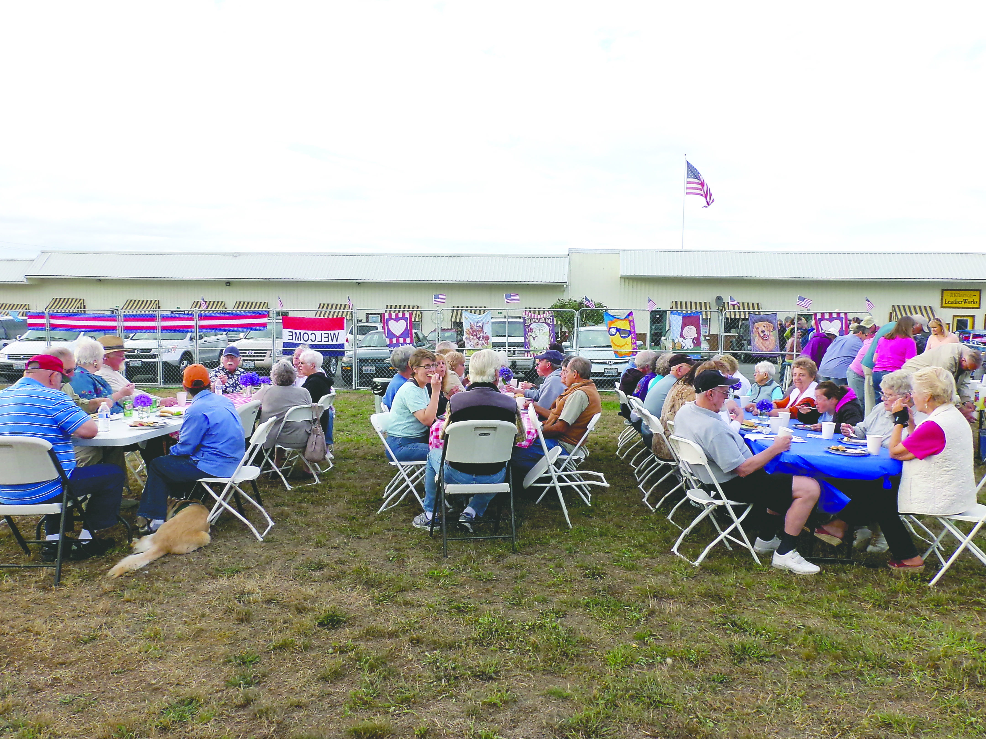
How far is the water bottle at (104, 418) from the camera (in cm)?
530.5
